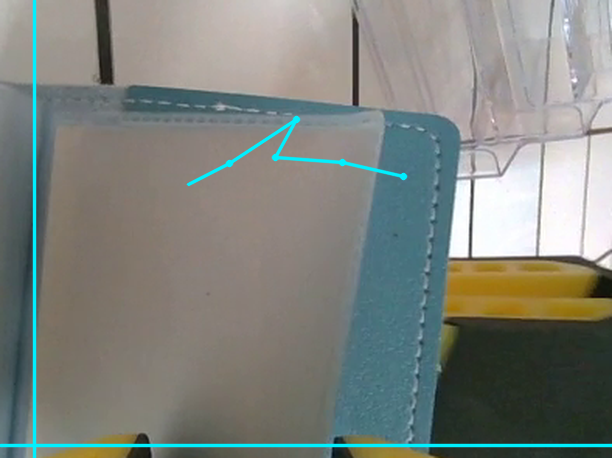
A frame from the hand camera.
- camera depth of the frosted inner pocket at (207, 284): 8.8 cm
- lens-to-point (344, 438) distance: 8.8 cm
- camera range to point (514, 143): 33.4 cm
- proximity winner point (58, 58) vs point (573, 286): Point (58, 58)
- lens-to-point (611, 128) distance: 49.7 cm
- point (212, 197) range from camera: 8.6 cm
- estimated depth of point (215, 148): 8.6 cm
